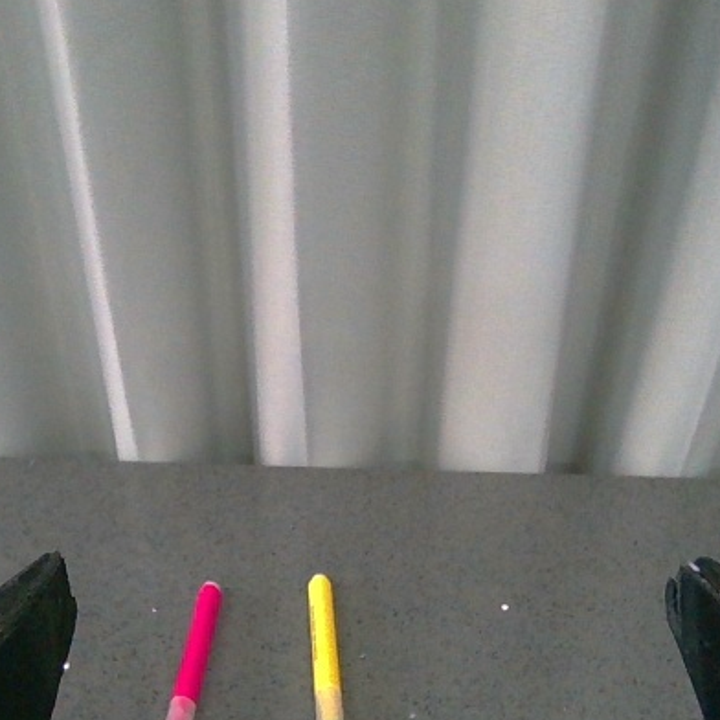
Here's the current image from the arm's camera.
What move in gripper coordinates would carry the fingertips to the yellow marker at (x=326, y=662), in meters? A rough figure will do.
0.01 to the right, then 0.28 down, then 0.24 forward
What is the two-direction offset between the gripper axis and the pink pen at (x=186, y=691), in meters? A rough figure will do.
0.08 to the left, then 0.29 down
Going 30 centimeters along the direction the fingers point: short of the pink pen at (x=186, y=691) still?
no
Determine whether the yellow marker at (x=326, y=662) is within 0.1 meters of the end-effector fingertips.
no
